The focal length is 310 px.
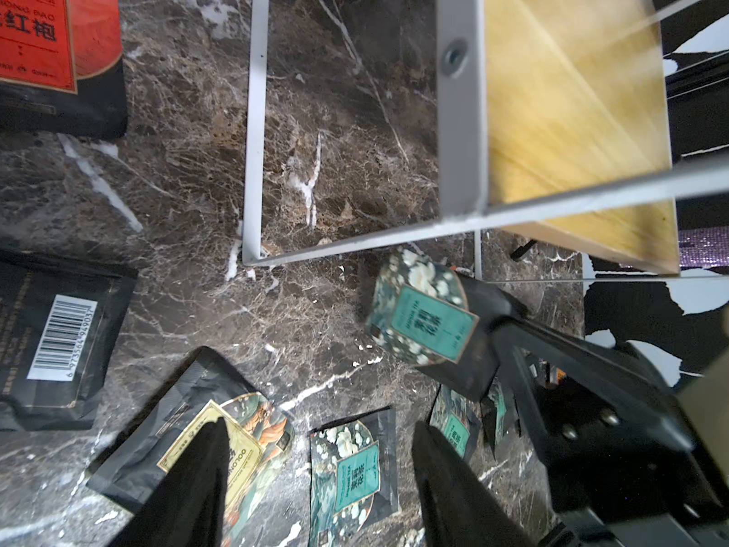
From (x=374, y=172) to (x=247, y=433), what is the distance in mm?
215

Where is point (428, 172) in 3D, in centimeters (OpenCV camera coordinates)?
(6.5, -10.0, 32.9)

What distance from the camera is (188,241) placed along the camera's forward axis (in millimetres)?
170

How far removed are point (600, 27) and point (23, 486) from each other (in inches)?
12.46

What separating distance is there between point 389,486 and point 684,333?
2.162 feet

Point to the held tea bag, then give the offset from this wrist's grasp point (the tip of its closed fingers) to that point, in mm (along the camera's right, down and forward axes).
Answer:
(421,308), offset (45, -27, 106)

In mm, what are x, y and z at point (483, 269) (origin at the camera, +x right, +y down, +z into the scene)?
(143, -5, 395)

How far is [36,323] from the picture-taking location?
122 millimetres

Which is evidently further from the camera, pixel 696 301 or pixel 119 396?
pixel 696 301

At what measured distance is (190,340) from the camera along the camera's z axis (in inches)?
6.67

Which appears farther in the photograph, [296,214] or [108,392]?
[296,214]

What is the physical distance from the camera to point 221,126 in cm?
18.5

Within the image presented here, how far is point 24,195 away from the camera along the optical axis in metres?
0.124

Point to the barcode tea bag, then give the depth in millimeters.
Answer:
[7, 332], 116 millimeters

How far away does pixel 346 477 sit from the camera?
9.23 inches

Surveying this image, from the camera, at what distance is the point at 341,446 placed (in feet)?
0.765

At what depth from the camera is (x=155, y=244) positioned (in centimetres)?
15.9

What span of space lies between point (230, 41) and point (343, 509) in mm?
322

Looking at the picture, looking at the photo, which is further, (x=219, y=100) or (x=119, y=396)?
(x=219, y=100)
